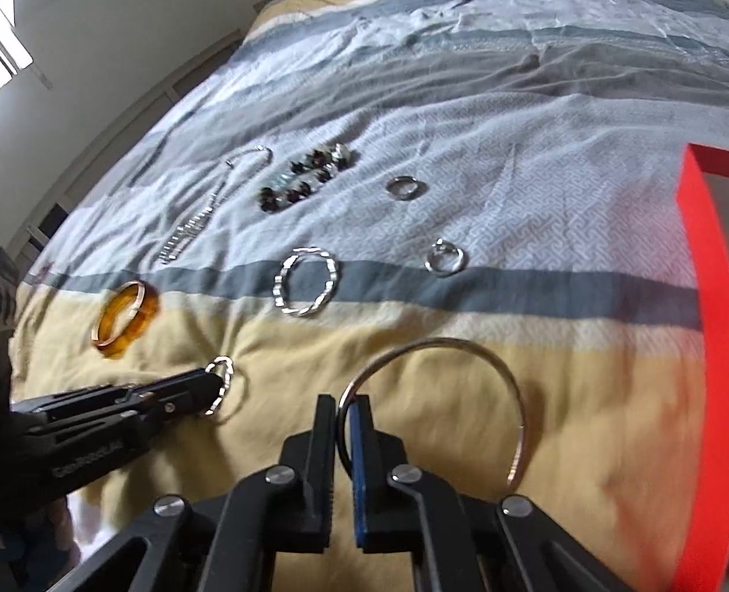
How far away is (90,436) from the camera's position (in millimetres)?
96

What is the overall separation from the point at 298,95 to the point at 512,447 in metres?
0.459

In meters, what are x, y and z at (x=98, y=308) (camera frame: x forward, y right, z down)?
(0.293, -0.272, 0.010)

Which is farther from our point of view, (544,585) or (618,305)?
(618,305)

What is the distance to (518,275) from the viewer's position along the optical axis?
0.154 metres

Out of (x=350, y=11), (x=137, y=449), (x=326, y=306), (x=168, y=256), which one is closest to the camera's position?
(x=137, y=449)

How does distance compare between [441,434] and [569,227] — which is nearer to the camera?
[441,434]

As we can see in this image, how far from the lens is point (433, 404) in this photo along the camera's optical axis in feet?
0.441

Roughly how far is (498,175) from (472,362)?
0.397 feet

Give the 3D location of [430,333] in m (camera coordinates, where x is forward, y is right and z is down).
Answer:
(0.153, 0.029, 0.016)

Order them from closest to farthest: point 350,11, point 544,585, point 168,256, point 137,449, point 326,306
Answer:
point 544,585 < point 137,449 < point 326,306 < point 168,256 < point 350,11

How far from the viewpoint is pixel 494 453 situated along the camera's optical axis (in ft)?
0.378

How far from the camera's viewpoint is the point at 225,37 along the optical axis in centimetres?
155.6

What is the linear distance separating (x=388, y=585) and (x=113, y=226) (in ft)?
1.708

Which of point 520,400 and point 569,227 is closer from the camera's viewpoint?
point 520,400

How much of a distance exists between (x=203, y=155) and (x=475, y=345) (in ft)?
1.404

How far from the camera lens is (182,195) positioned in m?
0.353

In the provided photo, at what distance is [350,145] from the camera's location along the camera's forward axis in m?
0.276

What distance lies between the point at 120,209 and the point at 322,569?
21.38 inches

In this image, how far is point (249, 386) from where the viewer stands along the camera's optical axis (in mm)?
168

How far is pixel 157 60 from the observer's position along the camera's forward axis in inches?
48.72

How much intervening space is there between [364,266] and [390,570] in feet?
0.470

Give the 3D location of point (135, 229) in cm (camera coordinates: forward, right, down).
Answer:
(36.1, -27.2, -8.3)
